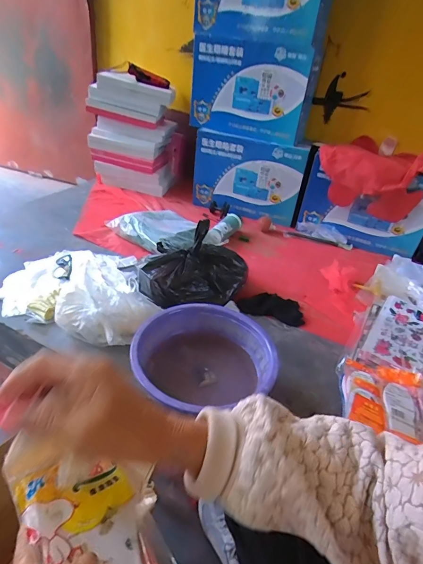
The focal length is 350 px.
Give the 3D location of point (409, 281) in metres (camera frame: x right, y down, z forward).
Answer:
(0.652, -0.002, 1.137)

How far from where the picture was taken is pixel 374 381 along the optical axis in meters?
0.754

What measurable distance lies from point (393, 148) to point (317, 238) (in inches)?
18.64

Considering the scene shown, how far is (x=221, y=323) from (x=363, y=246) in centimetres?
82.1

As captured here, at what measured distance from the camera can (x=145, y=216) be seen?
1.241 m

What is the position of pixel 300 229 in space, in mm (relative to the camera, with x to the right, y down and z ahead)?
(366, -214, 1415)

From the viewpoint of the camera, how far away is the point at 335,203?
1325mm

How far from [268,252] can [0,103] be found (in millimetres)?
1790

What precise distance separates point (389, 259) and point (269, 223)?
0.465m

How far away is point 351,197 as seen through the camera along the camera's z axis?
4.182 ft

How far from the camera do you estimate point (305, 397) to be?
0.761 m

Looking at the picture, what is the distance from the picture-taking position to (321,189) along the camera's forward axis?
1.304m

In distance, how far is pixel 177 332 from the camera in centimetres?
79.0

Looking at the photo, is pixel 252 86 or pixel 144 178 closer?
pixel 252 86

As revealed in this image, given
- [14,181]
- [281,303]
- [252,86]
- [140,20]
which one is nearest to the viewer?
[281,303]

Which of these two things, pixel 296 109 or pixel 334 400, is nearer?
pixel 334 400

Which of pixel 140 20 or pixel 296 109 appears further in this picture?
pixel 140 20

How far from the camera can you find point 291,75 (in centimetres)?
116.4

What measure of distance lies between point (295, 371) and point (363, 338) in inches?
8.15

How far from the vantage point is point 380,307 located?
0.978m

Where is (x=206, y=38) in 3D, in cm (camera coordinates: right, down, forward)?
(-2.0, -88.2, 124.9)

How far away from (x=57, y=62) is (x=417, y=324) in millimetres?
1895

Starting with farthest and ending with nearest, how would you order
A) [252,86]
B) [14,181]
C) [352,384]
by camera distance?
1. [14,181]
2. [252,86]
3. [352,384]
